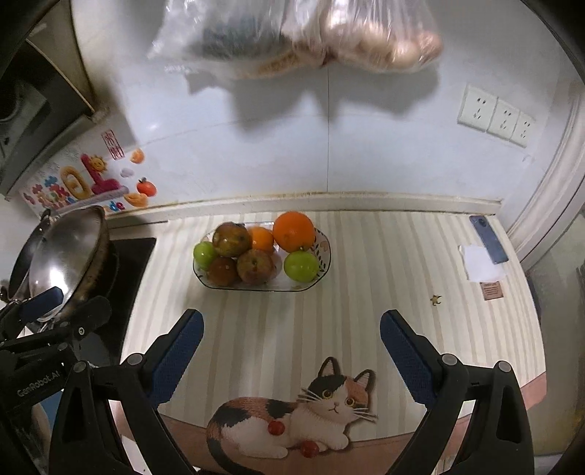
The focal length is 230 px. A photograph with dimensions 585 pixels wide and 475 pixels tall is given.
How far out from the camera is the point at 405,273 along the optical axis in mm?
415

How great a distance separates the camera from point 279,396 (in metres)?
0.307

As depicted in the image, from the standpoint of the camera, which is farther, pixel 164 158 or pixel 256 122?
pixel 164 158

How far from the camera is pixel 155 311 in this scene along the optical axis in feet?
1.340

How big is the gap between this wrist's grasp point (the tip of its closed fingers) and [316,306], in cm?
27.9

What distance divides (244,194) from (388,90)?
380 mm

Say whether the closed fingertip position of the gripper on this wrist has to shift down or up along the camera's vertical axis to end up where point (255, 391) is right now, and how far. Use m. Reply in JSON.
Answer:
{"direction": "down", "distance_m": 0.197}

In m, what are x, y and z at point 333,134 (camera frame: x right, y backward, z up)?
(0.080, -0.377, 0.213)

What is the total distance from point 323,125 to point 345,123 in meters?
0.040

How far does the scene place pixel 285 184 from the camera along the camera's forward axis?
0.485m

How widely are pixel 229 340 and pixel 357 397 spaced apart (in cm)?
24.1

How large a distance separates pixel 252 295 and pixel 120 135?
0.460m

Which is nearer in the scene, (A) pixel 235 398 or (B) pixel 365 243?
(A) pixel 235 398

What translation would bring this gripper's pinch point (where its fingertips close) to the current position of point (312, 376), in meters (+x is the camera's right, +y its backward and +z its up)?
(0.035, -0.195, -0.170)

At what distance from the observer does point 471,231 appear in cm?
45.5

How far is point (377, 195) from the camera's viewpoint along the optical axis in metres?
0.488

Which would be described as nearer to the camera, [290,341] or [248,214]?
[290,341]

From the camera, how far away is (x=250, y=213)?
54.1 cm

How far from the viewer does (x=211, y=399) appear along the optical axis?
1.005 feet

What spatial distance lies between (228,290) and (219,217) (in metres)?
0.205

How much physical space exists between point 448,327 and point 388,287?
0.499 ft

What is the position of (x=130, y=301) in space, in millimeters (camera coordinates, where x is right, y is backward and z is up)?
(-372, -419, -123)

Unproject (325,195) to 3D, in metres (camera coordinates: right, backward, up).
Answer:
(0.080, -0.498, 0.121)

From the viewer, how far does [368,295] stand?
1.304 ft

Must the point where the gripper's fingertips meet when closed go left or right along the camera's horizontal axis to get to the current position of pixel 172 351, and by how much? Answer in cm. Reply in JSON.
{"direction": "left", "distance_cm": 4.8}

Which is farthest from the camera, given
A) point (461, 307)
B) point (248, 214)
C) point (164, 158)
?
point (248, 214)

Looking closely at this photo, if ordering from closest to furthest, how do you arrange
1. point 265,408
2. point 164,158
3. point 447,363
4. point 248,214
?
point 447,363 → point 265,408 → point 164,158 → point 248,214
